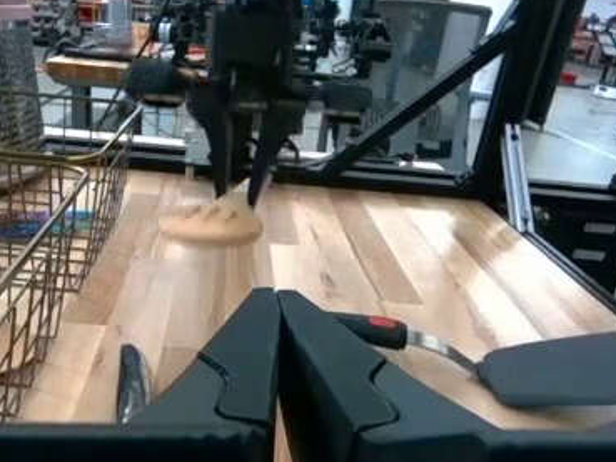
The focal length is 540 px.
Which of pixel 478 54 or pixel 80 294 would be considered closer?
pixel 80 294

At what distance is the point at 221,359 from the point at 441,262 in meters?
0.566

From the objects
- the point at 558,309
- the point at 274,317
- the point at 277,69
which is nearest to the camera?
the point at 274,317

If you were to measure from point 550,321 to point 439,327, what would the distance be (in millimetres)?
117

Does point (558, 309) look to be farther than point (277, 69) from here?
Yes

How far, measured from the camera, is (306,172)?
82.0cm

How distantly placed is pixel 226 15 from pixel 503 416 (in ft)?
1.051

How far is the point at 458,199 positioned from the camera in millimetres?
858

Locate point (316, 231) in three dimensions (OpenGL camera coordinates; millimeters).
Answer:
(8, 0, -648)

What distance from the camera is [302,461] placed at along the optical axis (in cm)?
8.4

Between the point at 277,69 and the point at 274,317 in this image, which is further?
the point at 277,69

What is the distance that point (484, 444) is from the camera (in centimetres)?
3.8

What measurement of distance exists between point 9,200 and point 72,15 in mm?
3635

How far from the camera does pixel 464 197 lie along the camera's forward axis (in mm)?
866

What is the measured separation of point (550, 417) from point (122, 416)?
282mm

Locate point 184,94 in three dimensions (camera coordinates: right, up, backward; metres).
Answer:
(-0.094, 0.104, -0.400)

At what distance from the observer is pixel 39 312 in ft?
1.206

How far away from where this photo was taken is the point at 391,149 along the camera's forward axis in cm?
89.1

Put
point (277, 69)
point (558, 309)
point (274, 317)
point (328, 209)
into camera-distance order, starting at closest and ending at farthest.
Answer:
point (274, 317), point (277, 69), point (558, 309), point (328, 209)

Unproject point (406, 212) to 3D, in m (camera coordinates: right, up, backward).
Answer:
(0.130, 0.025, -0.762)

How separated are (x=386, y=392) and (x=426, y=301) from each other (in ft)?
1.545

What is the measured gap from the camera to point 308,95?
1.322 ft

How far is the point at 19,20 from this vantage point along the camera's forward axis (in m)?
0.580
